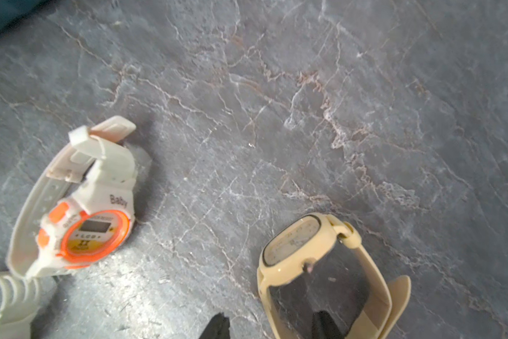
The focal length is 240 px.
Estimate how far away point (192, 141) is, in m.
0.120
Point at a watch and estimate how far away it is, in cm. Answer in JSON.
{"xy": [70, 230], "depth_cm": 9.1}
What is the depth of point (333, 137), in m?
0.121
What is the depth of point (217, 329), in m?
0.083
